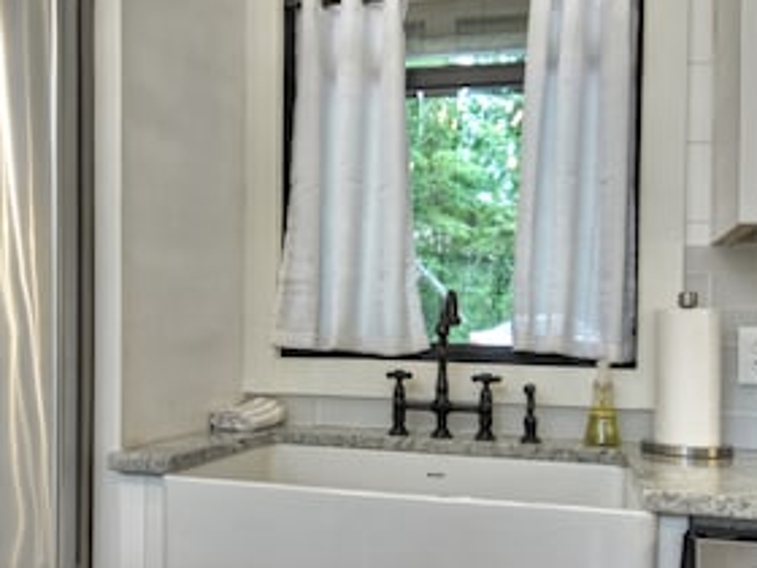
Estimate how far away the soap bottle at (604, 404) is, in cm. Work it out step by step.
Endpoints: (602, 359), (602, 448)
True size ≈ 19.2 cm
Apparent size = 448 − 359 = 89 px
Focal length ≈ 850 px
Distance from the camera = focal length × true size / apparent size = 850 × 19.2 / 89 = 183.4 cm
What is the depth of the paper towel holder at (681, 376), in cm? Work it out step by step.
Endpoints: (686, 291), (686, 459)
True size ≈ 33.3 cm
Apparent size = 459 − 291 = 168 px
Distance from the camera = focal length × true size / apparent size = 850 × 33.3 / 168 = 168.5 cm
